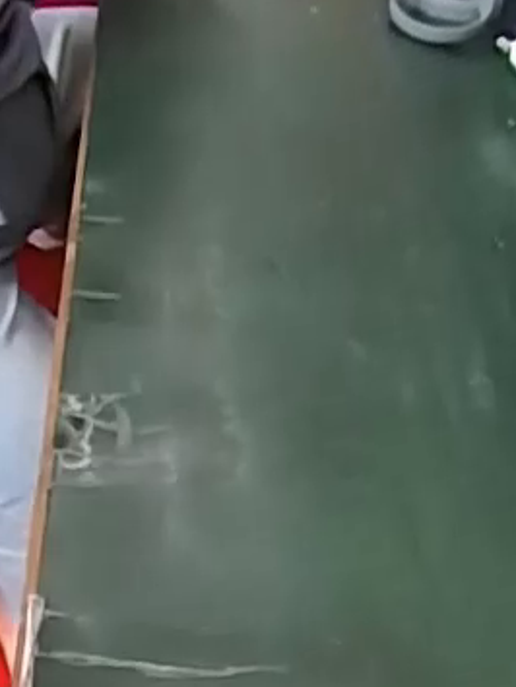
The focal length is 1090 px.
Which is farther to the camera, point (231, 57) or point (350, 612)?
point (231, 57)

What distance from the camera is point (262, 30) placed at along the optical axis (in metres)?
0.716

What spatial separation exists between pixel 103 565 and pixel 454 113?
0.403m

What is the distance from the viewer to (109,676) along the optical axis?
0.956ft

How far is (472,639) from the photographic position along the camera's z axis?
319 millimetres

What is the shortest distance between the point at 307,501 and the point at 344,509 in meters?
0.012

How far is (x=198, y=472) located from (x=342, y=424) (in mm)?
60

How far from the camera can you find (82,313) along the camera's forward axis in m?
0.429

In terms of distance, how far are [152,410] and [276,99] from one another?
0.400m

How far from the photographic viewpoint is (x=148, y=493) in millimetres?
351

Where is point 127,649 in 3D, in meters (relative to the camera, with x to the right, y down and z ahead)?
(-0.037, 0.086, 0.300)

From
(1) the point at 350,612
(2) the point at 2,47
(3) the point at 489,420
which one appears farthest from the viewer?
(2) the point at 2,47

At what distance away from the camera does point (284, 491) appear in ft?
1.182

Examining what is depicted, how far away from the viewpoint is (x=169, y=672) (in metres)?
0.297

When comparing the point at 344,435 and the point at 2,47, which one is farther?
the point at 2,47

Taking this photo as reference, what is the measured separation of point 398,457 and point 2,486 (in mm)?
303

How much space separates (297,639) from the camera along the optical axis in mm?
310

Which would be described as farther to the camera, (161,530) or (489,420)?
(489,420)

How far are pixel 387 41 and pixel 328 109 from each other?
0.188ft

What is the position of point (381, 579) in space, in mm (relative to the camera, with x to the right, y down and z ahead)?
(38, 73, 334)

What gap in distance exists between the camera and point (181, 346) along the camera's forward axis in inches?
16.36

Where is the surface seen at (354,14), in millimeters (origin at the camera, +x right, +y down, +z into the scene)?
(61, -207, 729)

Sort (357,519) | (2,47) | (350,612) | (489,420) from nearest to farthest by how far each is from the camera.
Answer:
(350,612), (357,519), (489,420), (2,47)
